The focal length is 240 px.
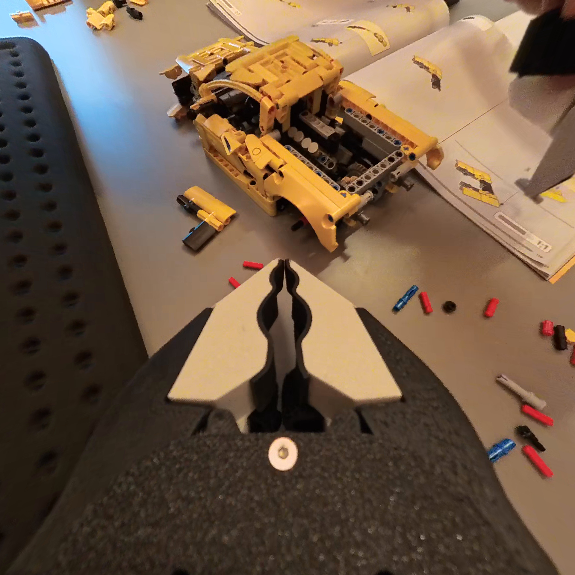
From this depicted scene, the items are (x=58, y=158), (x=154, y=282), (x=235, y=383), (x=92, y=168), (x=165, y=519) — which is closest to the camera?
(x=165, y=519)

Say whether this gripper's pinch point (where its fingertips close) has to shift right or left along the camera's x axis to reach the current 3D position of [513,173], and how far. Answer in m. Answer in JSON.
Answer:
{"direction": "right", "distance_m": 0.205}

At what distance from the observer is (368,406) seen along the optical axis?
63 mm

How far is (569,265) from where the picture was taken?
0.607ft

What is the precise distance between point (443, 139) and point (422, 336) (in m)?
0.194

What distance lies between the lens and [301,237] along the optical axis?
0.651 feet

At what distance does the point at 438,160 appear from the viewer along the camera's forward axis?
184 millimetres

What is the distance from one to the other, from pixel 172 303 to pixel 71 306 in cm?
5.8

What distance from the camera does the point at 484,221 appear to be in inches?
7.89

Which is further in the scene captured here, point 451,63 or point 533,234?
point 451,63

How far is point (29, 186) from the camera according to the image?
0.190 m

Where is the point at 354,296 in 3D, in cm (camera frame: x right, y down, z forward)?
(4.9, 0.6, 17.8)

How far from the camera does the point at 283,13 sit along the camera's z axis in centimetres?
32.4

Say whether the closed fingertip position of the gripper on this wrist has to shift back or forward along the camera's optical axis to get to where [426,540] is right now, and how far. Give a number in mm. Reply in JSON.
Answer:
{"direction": "back", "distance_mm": 113}

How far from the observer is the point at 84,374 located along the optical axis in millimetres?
139

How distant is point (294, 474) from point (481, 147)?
1.009ft

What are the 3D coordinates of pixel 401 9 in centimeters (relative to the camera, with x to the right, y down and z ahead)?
(12.9, -31.5, 27.3)

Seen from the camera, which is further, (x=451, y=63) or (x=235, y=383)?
(x=451, y=63)

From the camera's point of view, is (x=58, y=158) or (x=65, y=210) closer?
(x=65, y=210)

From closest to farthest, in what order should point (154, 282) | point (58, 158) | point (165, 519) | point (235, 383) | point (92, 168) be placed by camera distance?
1. point (165, 519)
2. point (235, 383)
3. point (154, 282)
4. point (58, 158)
5. point (92, 168)

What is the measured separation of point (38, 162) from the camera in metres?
0.201

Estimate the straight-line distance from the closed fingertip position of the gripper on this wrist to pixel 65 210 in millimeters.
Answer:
178

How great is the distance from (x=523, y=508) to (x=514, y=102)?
241 millimetres

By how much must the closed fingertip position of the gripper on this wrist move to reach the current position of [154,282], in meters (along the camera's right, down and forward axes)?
(-0.101, 0.011, 0.031)

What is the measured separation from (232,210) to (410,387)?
0.598ft

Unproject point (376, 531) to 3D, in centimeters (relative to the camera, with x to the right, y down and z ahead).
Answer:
(1.5, 4.0, 4.0)

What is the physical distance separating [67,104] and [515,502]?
0.499m
